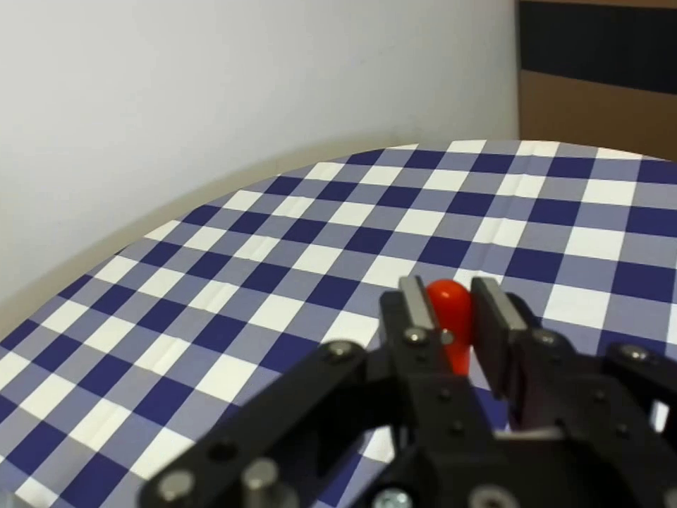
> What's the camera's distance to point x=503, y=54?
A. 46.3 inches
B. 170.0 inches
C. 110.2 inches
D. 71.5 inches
A. 46.3 inches
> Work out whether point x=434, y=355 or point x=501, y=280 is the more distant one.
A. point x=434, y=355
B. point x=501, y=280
B. point x=501, y=280
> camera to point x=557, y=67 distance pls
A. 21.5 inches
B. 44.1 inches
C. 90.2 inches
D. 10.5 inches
B. 44.1 inches
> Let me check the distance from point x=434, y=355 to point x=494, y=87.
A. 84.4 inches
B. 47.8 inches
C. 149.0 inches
B. 47.8 inches
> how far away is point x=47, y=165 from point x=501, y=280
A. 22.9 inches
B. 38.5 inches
A. 22.9 inches
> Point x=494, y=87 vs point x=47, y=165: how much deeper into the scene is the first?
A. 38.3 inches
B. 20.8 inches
B. 20.8 inches
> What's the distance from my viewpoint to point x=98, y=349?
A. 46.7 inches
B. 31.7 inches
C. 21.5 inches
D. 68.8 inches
C. 21.5 inches
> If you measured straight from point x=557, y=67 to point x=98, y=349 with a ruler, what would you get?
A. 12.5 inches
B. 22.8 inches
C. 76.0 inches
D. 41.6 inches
D. 41.6 inches
